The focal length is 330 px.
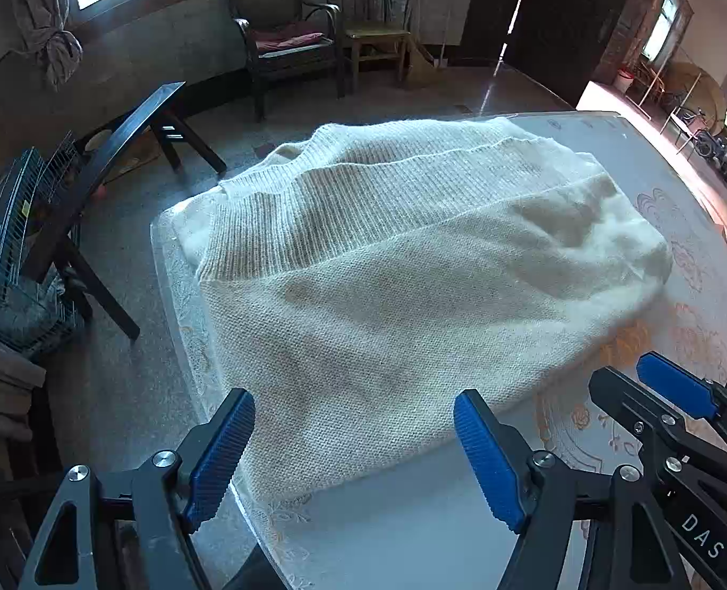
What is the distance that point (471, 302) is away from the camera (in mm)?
216

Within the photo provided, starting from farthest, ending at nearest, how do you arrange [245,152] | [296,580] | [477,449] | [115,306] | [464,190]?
[245,152]
[115,306]
[464,190]
[296,580]
[477,449]

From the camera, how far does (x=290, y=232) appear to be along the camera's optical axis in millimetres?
205

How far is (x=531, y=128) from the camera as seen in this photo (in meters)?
0.377

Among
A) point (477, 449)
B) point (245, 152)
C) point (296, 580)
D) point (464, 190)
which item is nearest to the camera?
point (477, 449)

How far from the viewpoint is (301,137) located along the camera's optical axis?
4.984 feet

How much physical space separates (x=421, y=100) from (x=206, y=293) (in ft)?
6.952

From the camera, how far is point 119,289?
105.8cm

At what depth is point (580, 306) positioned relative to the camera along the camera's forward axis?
22.5 centimetres

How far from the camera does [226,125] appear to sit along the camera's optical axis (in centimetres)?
156.2

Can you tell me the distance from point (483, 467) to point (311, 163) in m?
0.250

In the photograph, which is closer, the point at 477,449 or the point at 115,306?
the point at 477,449

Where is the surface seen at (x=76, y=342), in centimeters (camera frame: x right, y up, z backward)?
(-116.0, -18.3, -92.9)

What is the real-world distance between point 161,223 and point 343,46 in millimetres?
1804

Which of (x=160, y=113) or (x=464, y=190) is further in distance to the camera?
(x=160, y=113)

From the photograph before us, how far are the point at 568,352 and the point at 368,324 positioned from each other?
5.89 inches

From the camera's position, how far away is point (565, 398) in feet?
0.690

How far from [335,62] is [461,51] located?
1518 mm

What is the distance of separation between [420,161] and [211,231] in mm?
172

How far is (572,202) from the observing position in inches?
10.19

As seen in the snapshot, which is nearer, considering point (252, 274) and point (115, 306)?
point (252, 274)

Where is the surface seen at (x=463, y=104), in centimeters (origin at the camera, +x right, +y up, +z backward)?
(67.5, 127.7, -185.1)

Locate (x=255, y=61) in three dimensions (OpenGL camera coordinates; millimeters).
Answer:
(-524, 1177, -1261)
